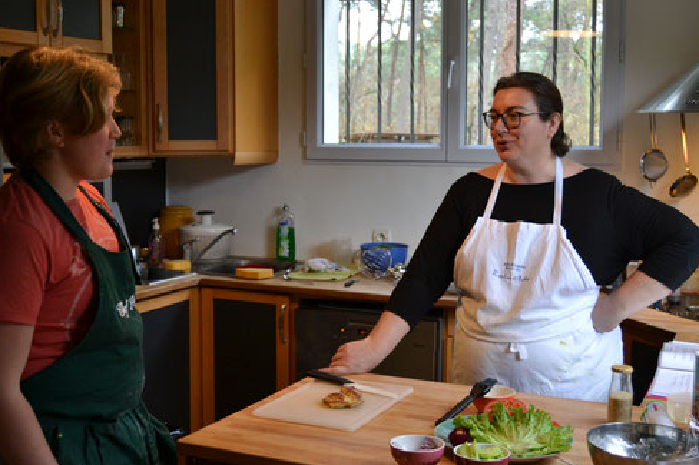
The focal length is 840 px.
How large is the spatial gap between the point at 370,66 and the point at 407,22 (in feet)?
0.93

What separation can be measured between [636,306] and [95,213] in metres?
1.47

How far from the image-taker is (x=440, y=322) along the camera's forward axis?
3.33m

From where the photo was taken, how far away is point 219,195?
441 cm

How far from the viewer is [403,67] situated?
13.2ft

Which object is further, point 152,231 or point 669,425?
point 152,231

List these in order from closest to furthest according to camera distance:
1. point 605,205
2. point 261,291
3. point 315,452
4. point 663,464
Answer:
point 663,464
point 315,452
point 605,205
point 261,291

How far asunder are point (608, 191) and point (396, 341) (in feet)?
2.42

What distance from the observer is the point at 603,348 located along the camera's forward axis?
2365 mm

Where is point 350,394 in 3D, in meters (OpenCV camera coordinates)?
(0.00, 0.35, 1.81)

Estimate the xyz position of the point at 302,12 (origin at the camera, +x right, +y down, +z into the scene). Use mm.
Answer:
(-230, -1091, 4154)

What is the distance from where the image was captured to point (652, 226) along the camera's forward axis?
2343 mm

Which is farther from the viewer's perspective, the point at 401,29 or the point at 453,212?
the point at 401,29

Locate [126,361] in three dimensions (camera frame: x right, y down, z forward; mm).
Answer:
(-434, 251, 1645)

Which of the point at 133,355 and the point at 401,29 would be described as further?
the point at 401,29

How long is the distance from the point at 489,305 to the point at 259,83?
2185 mm

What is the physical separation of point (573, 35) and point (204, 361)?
2.20m

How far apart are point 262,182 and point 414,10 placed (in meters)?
1.15

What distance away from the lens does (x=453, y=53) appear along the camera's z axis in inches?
152

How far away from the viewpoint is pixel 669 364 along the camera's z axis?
2.24 metres

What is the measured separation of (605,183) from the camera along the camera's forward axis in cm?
237

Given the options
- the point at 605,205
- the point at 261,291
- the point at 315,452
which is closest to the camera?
the point at 315,452

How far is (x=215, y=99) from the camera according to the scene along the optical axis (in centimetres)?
393
